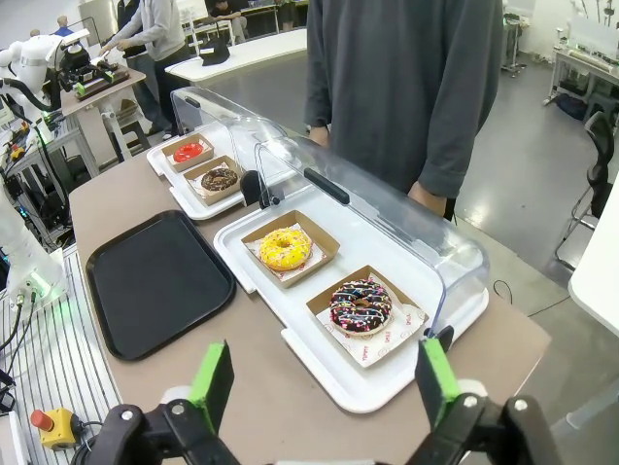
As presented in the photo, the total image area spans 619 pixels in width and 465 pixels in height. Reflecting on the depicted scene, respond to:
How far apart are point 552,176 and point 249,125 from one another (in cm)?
238.8

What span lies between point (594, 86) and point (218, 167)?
404.4 cm

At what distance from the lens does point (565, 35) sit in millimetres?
3016

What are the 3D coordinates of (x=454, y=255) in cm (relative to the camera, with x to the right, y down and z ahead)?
(16.7, 2.6, 38.1)

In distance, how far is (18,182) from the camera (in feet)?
5.395

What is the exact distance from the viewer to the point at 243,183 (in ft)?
2.441

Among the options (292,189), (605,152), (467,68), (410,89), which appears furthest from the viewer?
(605,152)

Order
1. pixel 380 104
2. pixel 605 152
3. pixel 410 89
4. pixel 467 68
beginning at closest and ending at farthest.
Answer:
pixel 467 68
pixel 410 89
pixel 380 104
pixel 605 152

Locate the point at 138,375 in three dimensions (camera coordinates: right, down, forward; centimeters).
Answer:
(-27.7, 23.1, 48.8)

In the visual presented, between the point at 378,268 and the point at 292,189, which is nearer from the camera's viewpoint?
the point at 378,268

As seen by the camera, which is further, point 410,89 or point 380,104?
point 380,104

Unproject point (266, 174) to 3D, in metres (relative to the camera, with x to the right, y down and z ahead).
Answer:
(-0.086, -0.116, 0.696)

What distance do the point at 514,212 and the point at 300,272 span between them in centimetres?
181.7

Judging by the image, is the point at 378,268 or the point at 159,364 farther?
the point at 378,268

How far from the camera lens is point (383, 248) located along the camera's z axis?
2.095 ft

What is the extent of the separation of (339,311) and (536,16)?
553.2cm

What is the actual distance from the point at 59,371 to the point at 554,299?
74.93 inches

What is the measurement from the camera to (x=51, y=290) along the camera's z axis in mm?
761

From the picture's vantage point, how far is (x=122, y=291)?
626mm

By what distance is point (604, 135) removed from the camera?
1176mm

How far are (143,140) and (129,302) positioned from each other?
268.3cm

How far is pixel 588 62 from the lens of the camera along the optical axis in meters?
2.598

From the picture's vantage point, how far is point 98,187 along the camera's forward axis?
0.936m
